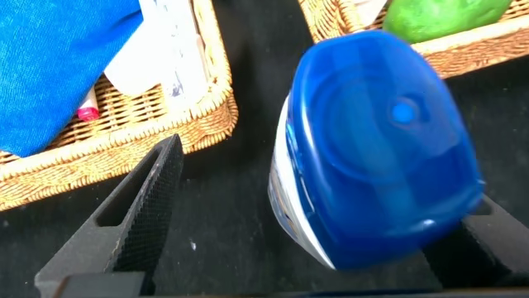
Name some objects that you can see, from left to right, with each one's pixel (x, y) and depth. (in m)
1. blue cloth: [52, 52], 0.178 m
2. wicker basket: [107, 146], 0.153 m
3. green object: [412, 21], 0.188 m
4. wicker basket: [461, 53], 0.182 m

